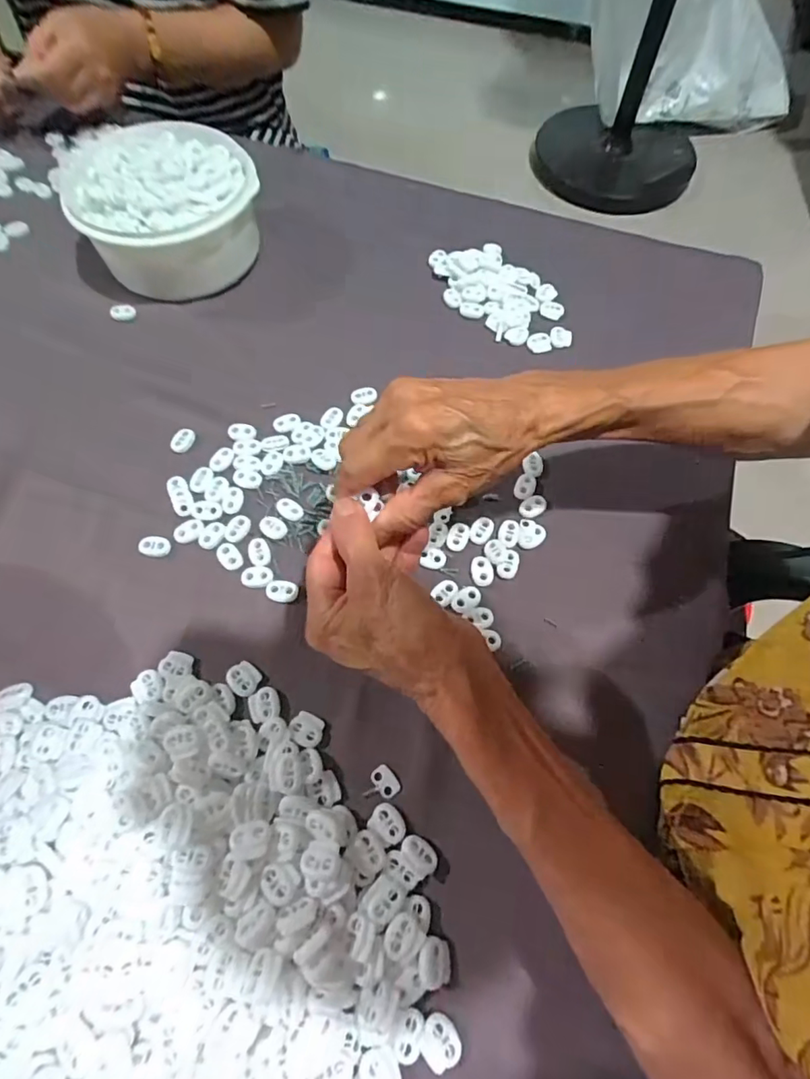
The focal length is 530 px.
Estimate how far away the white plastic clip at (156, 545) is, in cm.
39.0
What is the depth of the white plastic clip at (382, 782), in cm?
32.4
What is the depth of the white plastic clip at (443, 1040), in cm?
26.9
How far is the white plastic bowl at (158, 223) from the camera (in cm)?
49.1
